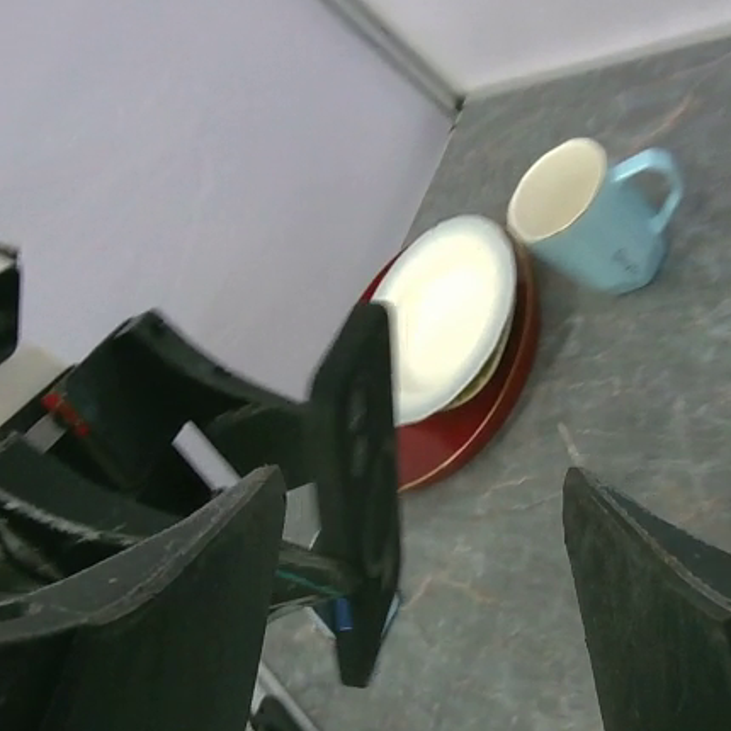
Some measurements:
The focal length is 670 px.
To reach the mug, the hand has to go right.
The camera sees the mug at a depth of 45.0 centimeters.
